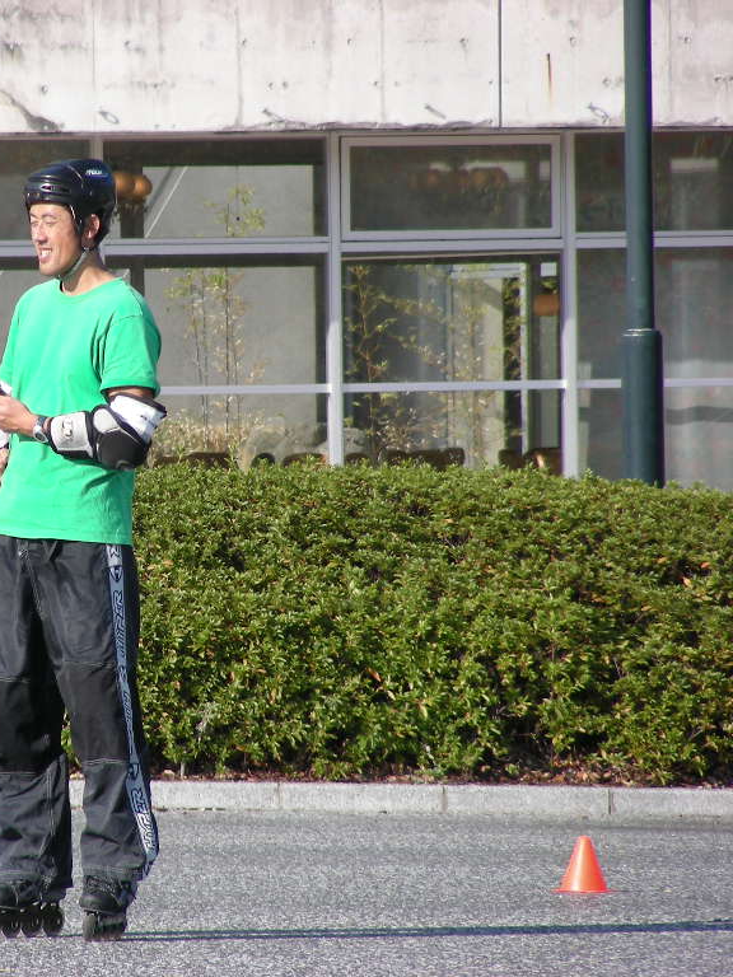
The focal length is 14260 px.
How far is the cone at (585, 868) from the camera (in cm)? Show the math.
Edges: (582, 835), (582, 894)
True size ≈ 15.3 cm
Size in pixels = 894 - 835 = 59 px
Depth = focal length * true size / size in pixels = 14260 * 15.3 / 59 = 3697.9 cm
